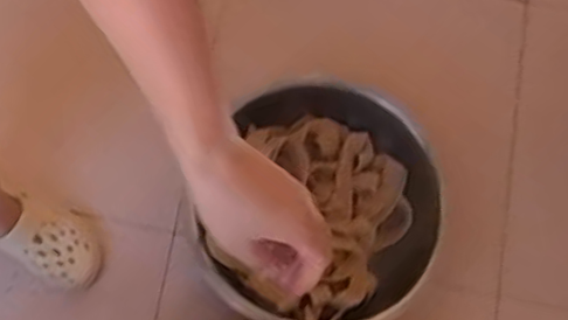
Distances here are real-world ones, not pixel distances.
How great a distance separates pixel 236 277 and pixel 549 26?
82.6 cm

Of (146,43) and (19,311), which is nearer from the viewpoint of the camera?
(146,43)

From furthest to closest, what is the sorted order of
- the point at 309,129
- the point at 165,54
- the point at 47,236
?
1. the point at 309,129
2. the point at 47,236
3. the point at 165,54

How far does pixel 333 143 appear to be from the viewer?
1.296 m

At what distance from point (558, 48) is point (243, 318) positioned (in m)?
0.847

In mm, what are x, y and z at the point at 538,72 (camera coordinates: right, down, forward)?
(513, -177, 1546)

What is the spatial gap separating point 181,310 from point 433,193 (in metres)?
0.461

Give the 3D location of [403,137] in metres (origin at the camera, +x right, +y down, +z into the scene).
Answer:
(0.195, -0.037, 1.233)

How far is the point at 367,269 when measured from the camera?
1220mm

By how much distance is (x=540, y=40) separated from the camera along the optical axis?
5.043 feet

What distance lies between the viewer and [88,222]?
123.2 centimetres

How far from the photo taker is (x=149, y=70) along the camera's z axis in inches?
18.40

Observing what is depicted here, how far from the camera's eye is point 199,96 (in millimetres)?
468

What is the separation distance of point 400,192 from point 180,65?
0.873m

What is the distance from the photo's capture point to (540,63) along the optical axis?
60.74 inches

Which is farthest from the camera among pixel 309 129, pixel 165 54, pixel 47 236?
pixel 309 129

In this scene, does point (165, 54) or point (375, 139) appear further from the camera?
point (375, 139)

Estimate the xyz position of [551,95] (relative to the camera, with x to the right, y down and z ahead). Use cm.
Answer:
(53.8, -13.1, 154.5)

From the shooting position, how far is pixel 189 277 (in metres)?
1.266

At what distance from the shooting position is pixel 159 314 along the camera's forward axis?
1256mm

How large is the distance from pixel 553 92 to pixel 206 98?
1.224 metres

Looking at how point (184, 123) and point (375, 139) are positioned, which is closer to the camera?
point (184, 123)

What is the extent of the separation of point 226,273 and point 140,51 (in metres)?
0.744
